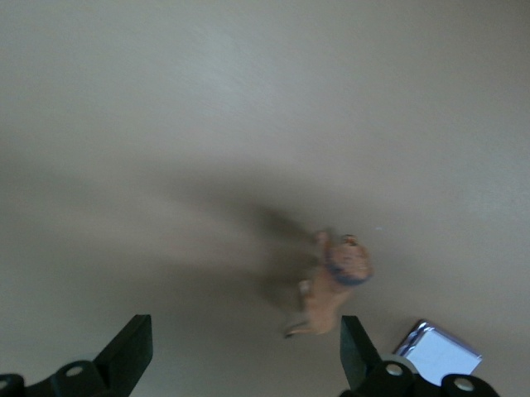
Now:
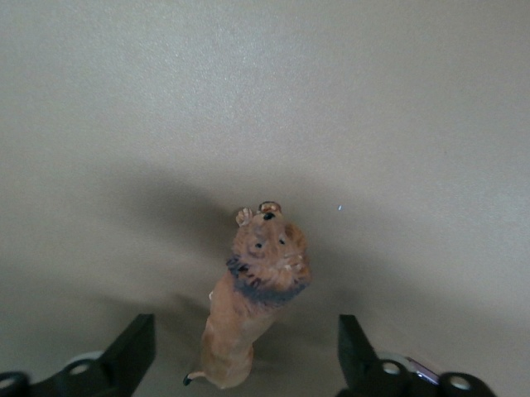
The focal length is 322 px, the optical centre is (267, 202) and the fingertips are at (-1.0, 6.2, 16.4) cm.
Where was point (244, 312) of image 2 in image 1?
[337, 291]
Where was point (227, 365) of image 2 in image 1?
[324, 319]
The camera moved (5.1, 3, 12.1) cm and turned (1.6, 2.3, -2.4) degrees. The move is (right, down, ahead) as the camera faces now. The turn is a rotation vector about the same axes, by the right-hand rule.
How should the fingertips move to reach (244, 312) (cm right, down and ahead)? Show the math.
Match in image 1: (337, 291)
Lens distortion: small
With the camera's turn undone = (337, 291) rotated by (-1.6, -2.3, 2.4) degrees = (320, 303)
Parallax in x = 320 - 244 = 76 px
Pixels from centre = 320 - 267 = 53 px
Depth = (focal length · move right - pixels from centre · move ahead) / parallax = (322 · 5.1 - 53 · 12.1) / 76 = (1642.2 - 641.3) / 76 = 1000.9 / 76 = 13.2 cm
Right of the camera = (x - centre x) · depth / focal length = (244 - 267) · 13.2 / 322 = -0.9 cm
Down from the camera = (y - centre y) · depth / focal length = (312 - 202) · 13.2 / 322 = 4.5 cm
Offset = (right, down, depth) - fingertips = (-0.9, 4.5, 13.2) - (-1.0, 6.2, 16.4) = (0.1, -1.7, -3.2) cm
Would the fingertips close on that exact spot? no
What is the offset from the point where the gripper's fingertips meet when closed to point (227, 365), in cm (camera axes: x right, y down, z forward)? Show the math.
Match in image 1: (324, 319)
Lens distortion: small
With the camera's turn undone = (324, 319) rotated by (-1.6, -2.3, 2.4) degrees = (306, 331)
Parallax in x = 306 - 227 = 79 px
Pixels from centre = 306 - 267 = 39 px
Depth = (focal length · move right - pixels from centre · move ahead) / parallax = (322 · 5.1 - 39 · 12.1) / 79 = (1642.2 - 471.9) / 79 = 1170.3 / 79 = 14.8 cm
Right of the camera = (x - centre x) · depth / focal length = (227 - 267) · 14.8 / 322 = -1.8 cm
Down from the camera = (y - centre y) · depth / focal length = (365 - 202) · 14.8 / 322 = 7.5 cm
Offset = (right, down, depth) - fingertips = (-1.8, 7.5, 14.8) - (-1.0, 6.2, 16.4) = (-0.8, 1.3, -1.6) cm
Would the fingertips close on that exact spot? maybe
